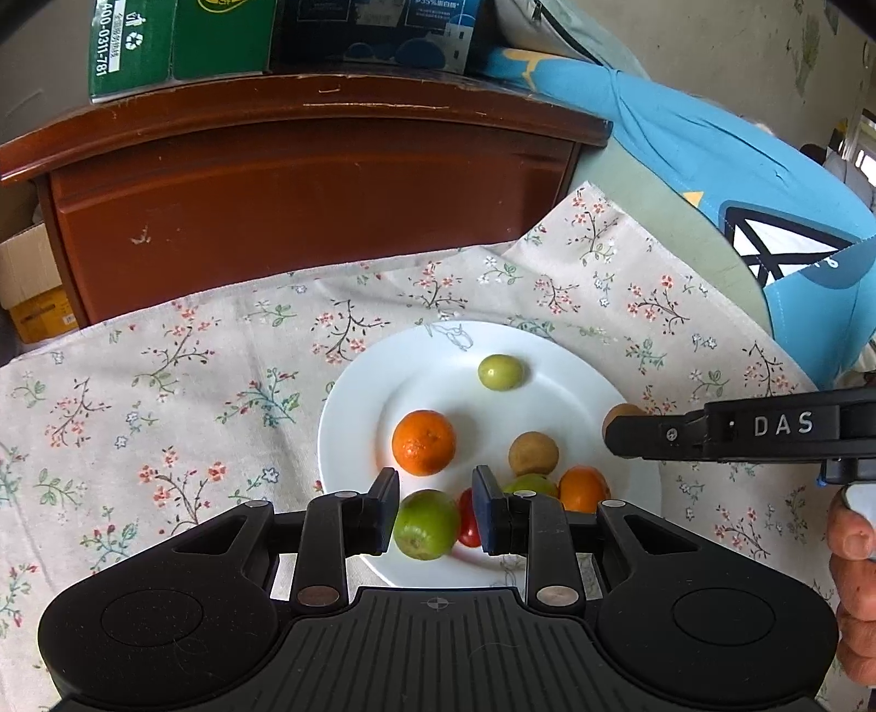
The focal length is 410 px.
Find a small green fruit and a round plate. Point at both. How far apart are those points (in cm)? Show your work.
Small green fruit: at (500, 373), depth: about 25.1 cm
Round plate: at (356, 432), depth: about 21.3 cm
Difference in the image plane: about 8.7 cm
Depth difference = 25.1 - 21.3 = 3.8 cm
Straight-line distance = sqrt(difference in the image plane^2 + depth difference^2) = sqrt(8.7^2 + 3.8^2) = 9.5 cm
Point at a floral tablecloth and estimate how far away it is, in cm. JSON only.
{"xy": [163, 383], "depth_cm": 21.5}
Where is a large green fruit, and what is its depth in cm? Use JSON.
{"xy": [426, 524], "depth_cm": 15.9}
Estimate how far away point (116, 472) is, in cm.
17.1
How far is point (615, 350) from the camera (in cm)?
31.9
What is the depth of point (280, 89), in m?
0.177
